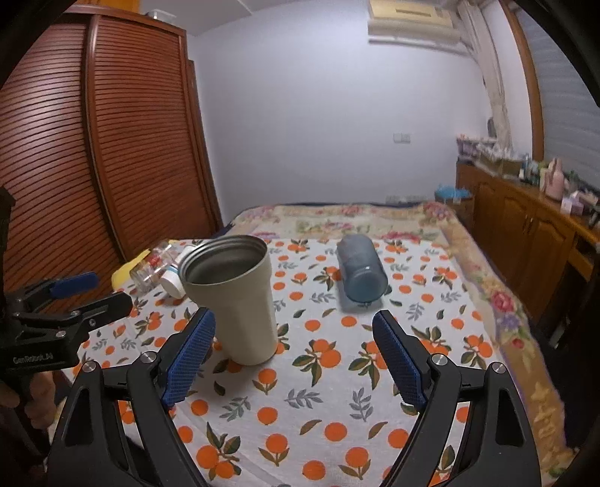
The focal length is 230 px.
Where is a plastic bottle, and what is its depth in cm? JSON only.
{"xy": [363, 274], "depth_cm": 29.2}
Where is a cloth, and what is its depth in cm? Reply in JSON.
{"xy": [317, 415], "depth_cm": 18.1}
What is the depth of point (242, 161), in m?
2.244
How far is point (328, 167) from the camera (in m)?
2.110
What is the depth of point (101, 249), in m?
0.683
